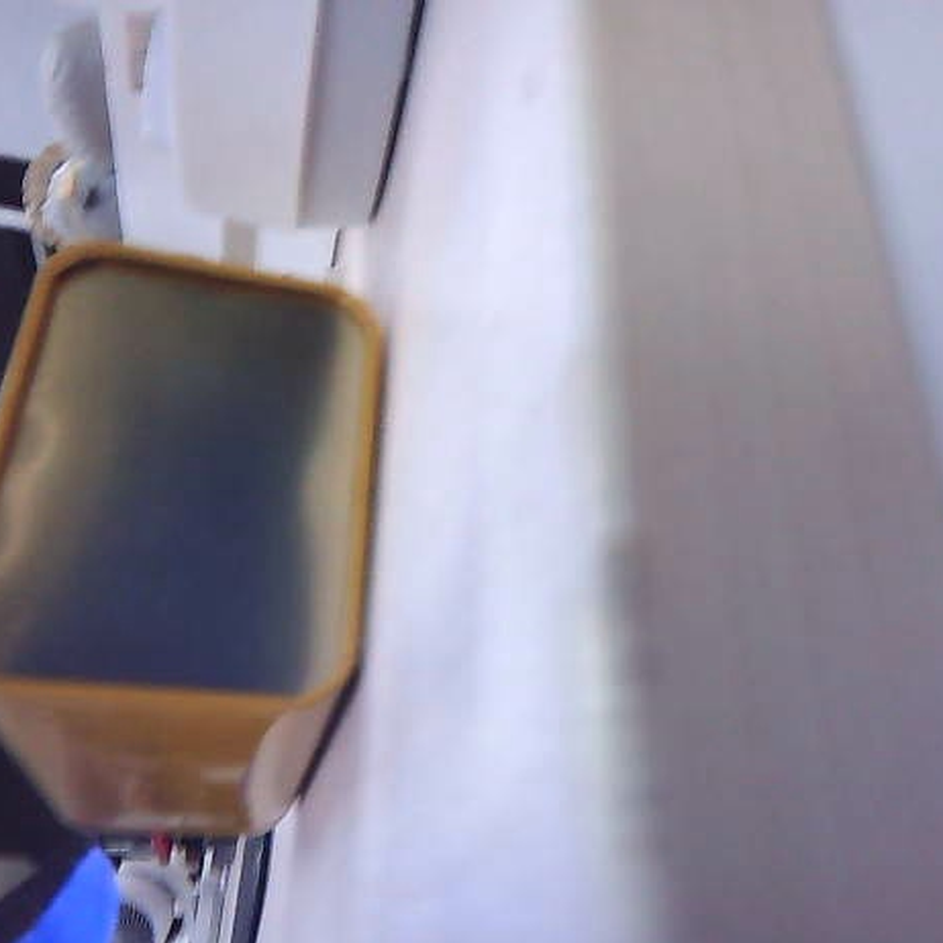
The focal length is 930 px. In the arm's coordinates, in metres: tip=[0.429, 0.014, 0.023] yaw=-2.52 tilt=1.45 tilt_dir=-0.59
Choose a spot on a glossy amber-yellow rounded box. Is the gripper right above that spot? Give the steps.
Glossy amber-yellow rounded box: pixel (158, 552)
Spot straight below the gripper: (467, 848)
Offset right in the picture ≈ -0.042 m
Offset up in the picture ≈ 0.052 m
Picture right, in the arm's axes = (cos(yaw), sin(yaw)) = (cos(-2.52), sin(-2.52)) = (-0.813, -0.582)
Picture up, in the arm's axes = (-sin(yaw), cos(yaw)) = (0.582, -0.813)
Move = offset right · picture right + offset up · picture up = -0.042 · (-0.813, -0.582) + 0.052 · (0.582, -0.813) = (0.064, -0.018) m
Goal = tip + move = (0.429, 0.014) + (0.064, -0.018) = (0.493, -0.004) m
Length of the move = √(0.064² + (-0.018)²) = 0.066 m
Lined up (within 0.02 m)? 0.066 ≥ 0.02, so no
